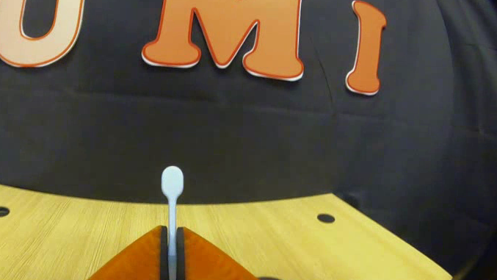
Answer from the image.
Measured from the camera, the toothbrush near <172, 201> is 14.7 cm away.
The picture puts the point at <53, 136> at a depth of 42.0 cm.
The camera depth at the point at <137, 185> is 53.7 cm.
